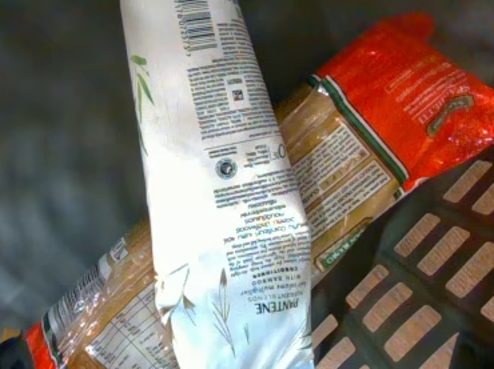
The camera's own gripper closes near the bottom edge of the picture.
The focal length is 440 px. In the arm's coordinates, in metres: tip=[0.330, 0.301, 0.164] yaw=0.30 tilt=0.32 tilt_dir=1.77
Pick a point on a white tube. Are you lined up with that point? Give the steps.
White tube: pixel (219, 205)
Going straight down, the gripper lands at: (236, 262)
Error right in the picture ~ -0.007 m
Error up in the picture ~ 0.023 m
Picture right, in the arm's axes = (cos(yaw), sin(yaw)) = (cos(0.30), sin(0.30)) = (0.955, 0.296)
Picture up, in the arm's axes = (-sin(yaw), cos(yaw)) = (-0.296, 0.955)
Move = error right * picture right + error up * picture up = -0.007 * (0.955, 0.296) + 0.023 * (-0.296, 0.955) = (-0.013, 0.020) m
Target = tip + move = (0.330, 0.301) + (-0.013, 0.020) = (0.317, 0.321) m
Length of the move = sqrt((-0.013)**2 + 0.020**2) = 0.024 m
Lined up (within 0.02 m)? 0.024 >= 0.02, so no
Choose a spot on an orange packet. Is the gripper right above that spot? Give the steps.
Orange packet: pixel (405, 87)
Going straight down, the gripper lands at: (236, 262)
Error right in the picture ~ 0.071 m
Error up in the picture ~ 0.073 m
Picture right, in the arm's axes = (cos(yaw), sin(yaw)) = (cos(0.30), sin(0.30)) = (0.955, 0.296)
Picture up, in the arm's axes = (-sin(yaw), cos(yaw)) = (-0.296, 0.955)
Move = error right * picture right + error up * picture up = 0.071 * (0.955, 0.296) + 0.073 * (-0.296, 0.955) = (0.046, 0.091) m
Target = tip + move = (0.330, 0.301) + (0.046, 0.091) = (0.376, 0.392) m
Length of the move = sqrt(0.046**2 + 0.091**2) = 0.102 m
Lined up (within 0.02 m)? 0.102 >= 0.02, so no
